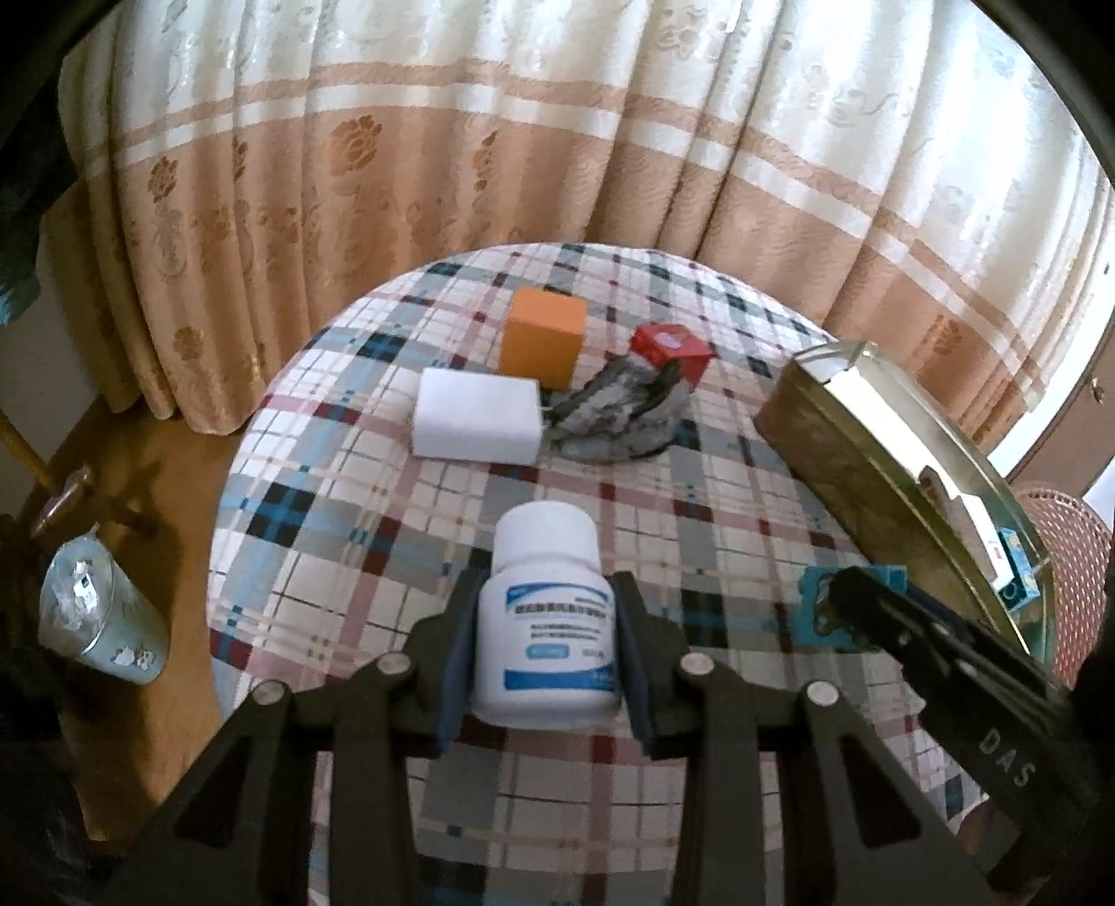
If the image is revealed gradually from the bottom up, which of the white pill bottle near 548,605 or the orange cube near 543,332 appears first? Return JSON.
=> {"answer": "the white pill bottle"}
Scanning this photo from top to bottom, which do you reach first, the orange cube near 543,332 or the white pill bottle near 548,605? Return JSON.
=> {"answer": "the orange cube"}
